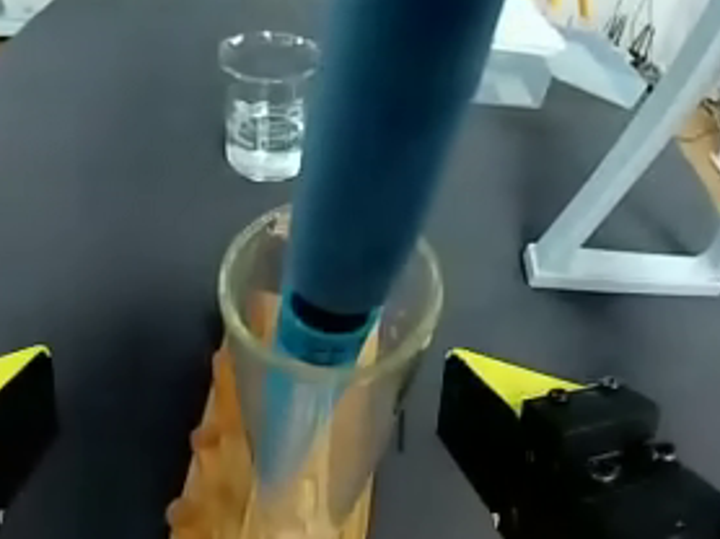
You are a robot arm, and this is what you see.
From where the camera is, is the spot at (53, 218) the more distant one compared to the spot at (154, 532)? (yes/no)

yes

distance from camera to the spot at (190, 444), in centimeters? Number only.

23.9

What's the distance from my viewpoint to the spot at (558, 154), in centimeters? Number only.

42.2

